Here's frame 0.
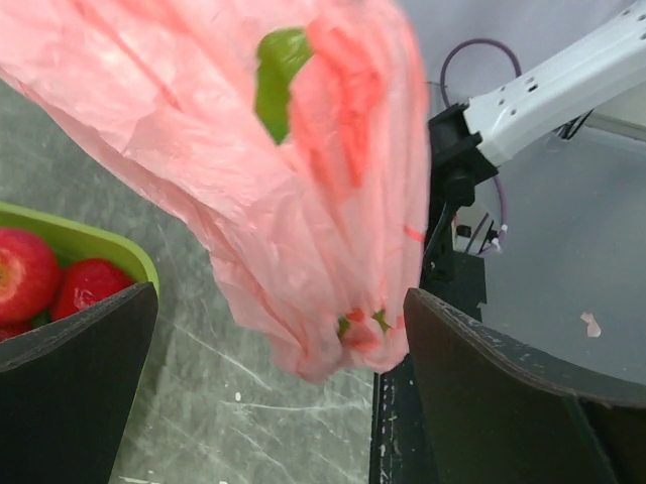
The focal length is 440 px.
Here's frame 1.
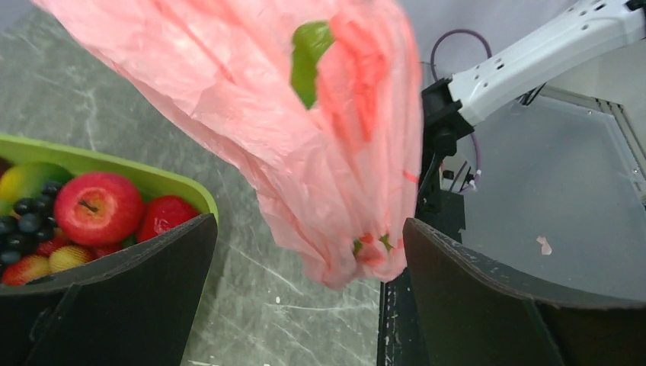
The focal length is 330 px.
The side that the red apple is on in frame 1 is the left.
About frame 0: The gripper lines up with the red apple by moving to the left.
